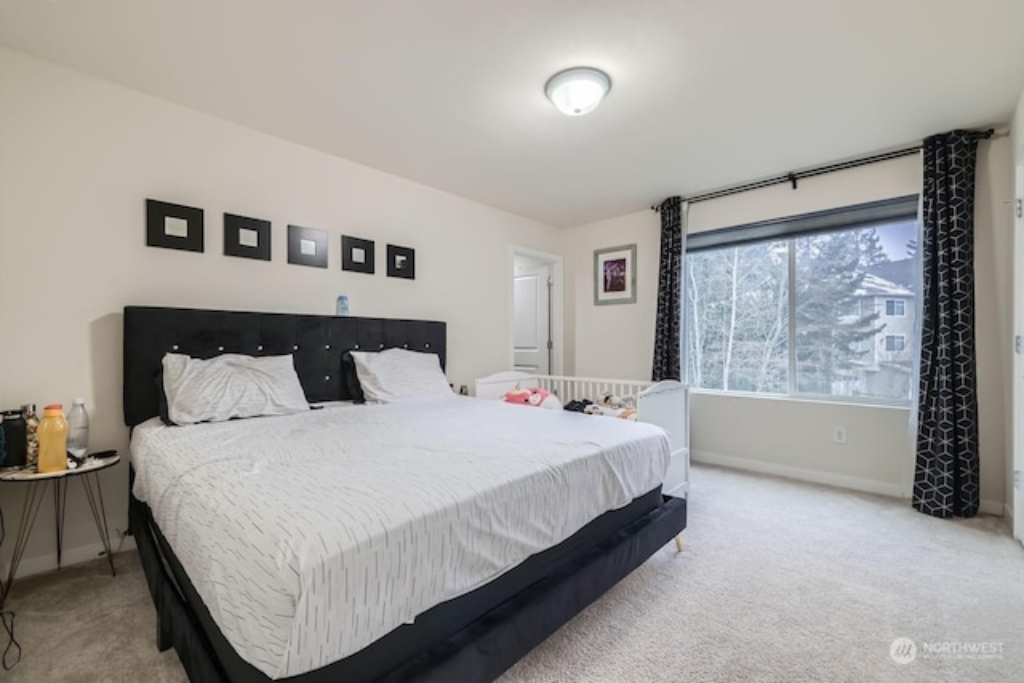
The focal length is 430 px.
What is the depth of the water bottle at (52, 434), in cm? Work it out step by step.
Opposite edges: (52, 404), (51, 473)
Actual span ≈ 29.1 cm
Span in the image = √((52 - 51)² + (473 - 404)²) = 69 px
Distance = focal length × actual span / span in the image = 430 × 29.1 / 69 = 181.3 cm
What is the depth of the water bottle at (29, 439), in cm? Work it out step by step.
Opposite edges: (29, 403), (33, 466)
Actual span ≈ 27.3 cm
Span in the image = √((33 - 29)² + (466 - 403)²) = 63 px
Distance = focal length × actual span / span in the image = 430 × 27.3 / 63 = 186.3 cm
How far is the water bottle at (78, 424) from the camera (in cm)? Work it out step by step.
Opposite edges: (78, 398), (78, 459)
Actual span ≈ 29.2 cm
Span in the image = 459 - 398 = 61 px
Distance = focal length × actual span / span in the image = 430 × 29.2 / 61 = 205.8 cm
